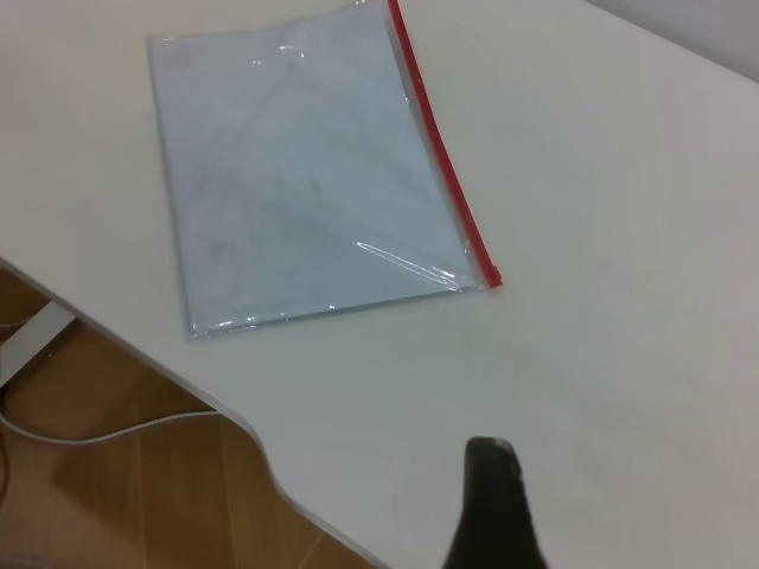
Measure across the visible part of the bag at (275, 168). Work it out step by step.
Real size: about 23.2 cm
Opposite edges: (168, 187), (442, 141)
Apparent size = sqrt((442 - 168)^2 + (187 - 141)^2) = 278 px
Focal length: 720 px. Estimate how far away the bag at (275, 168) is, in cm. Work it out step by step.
Distance = focal length * real size / apparent size = 720 * 23.2 / 278 = 60.1 cm
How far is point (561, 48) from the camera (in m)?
0.708
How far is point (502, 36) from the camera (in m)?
0.708
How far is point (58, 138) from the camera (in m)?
0.595
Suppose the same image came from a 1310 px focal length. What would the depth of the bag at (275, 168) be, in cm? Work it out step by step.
Distance = focal length * real size / apparent size = 1310 * 23.2 / 278 = 109.3 cm
